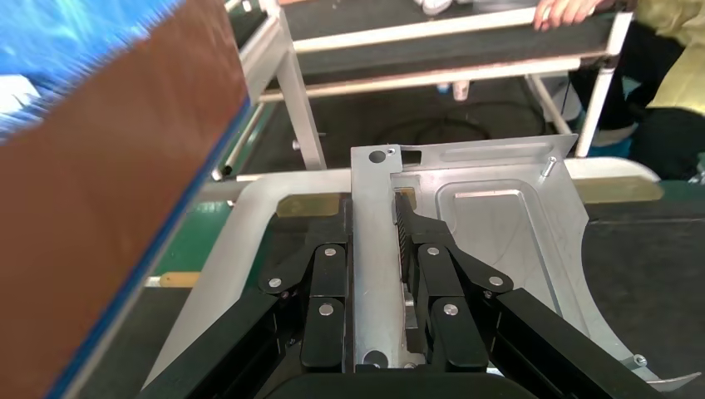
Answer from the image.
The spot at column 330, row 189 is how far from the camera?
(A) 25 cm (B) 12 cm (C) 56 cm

C

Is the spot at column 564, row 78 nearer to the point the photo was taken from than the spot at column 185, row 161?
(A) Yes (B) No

B

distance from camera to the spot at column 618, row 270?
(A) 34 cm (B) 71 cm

A

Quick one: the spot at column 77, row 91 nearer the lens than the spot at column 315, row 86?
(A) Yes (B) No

A

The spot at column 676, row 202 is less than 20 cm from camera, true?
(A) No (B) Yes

A

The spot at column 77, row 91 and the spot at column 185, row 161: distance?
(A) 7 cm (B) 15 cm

A

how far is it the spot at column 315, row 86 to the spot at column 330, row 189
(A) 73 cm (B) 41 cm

B

